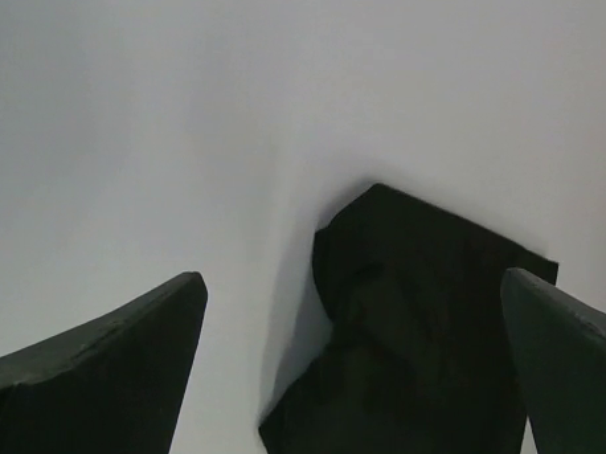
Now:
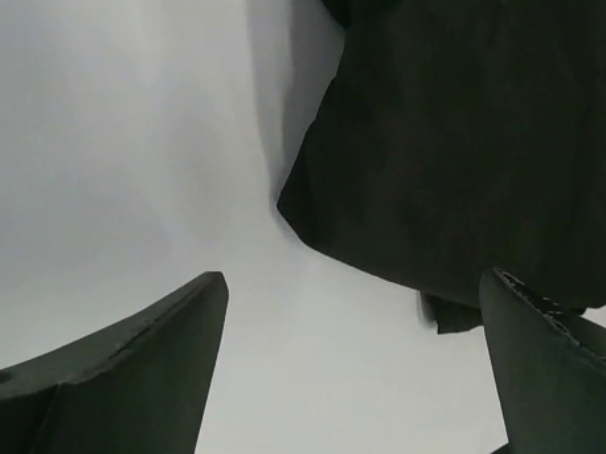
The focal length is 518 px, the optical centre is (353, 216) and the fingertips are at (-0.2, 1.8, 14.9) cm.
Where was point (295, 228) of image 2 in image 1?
[267, 446]
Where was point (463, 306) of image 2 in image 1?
out of view
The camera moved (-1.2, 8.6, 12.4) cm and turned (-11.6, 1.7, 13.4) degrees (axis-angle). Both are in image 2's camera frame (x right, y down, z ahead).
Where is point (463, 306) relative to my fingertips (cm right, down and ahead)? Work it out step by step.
In image 1: out of view, so can't triangulate
Depth ≈ 27.7 cm
Right of the camera = (x - centre x) × depth / focal length = (463 - 353) × 27.7 / 518 = 5.9 cm
Down from the camera = (y - centre y) × depth / focal length = (306 - 216) × 27.7 / 518 = 4.8 cm
From the fingertips = (right, down, depth) - fingertips = (5.9, 4.8, 27.7) - (-0.2, 1.8, 14.9) = (6.1, 3.0, 12.8) cm
Between the fingers? no
